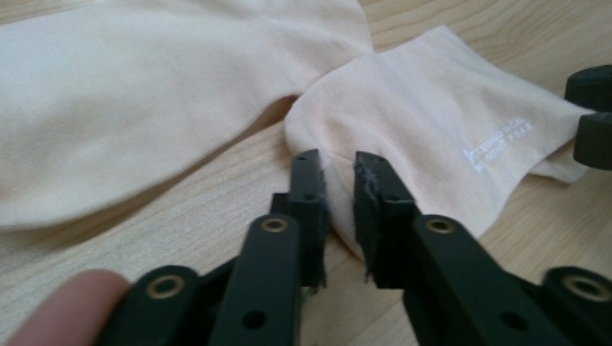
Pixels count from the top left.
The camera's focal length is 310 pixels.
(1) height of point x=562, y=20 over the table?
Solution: approximately 0 mm
